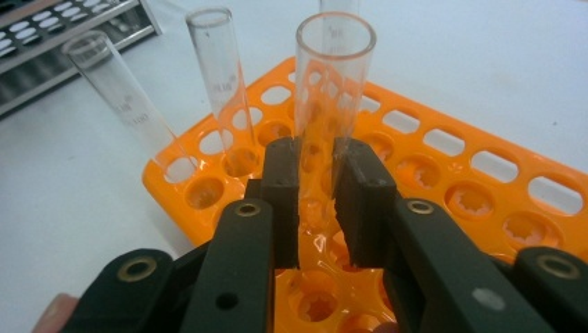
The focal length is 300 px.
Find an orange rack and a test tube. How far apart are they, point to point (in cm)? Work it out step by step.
Orange rack: at (511, 194), depth ≈ 11.8 cm
Test tube: at (90, 52), depth ≈ 9.9 cm
Offset in the image plane ≈ 16.0 cm
Depth offset = 11.8 − 9.9 = 1.9 cm
Straight-line distance = √(offset in the image plane² + depth offset²) = √(16.0² + 1.9²) = 16.1 cm
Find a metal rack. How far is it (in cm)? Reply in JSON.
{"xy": [42, 22], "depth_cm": 29.1}
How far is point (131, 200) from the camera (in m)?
0.206
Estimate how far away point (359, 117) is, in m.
0.154
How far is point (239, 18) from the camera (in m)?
0.338
